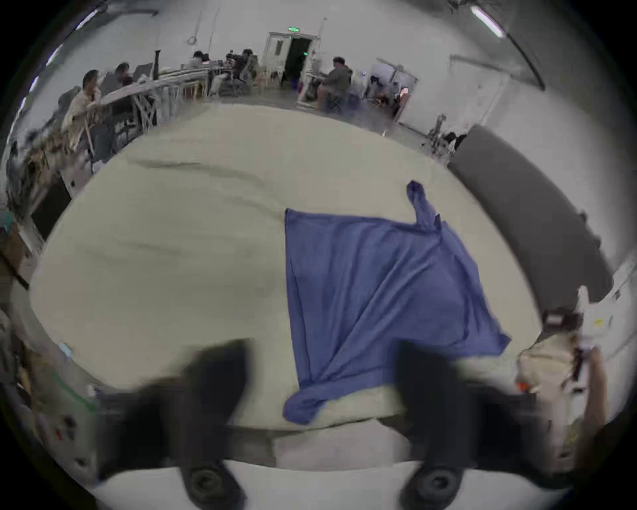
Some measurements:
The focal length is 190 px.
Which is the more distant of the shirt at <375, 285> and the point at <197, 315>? the shirt at <375, 285>
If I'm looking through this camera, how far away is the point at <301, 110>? approx. 299.4 cm
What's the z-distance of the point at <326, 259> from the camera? approx. 35.6 cm
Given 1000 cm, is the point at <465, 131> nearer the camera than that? yes
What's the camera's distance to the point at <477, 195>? approx. 94.8 cm
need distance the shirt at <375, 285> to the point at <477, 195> approx. 124.1 cm
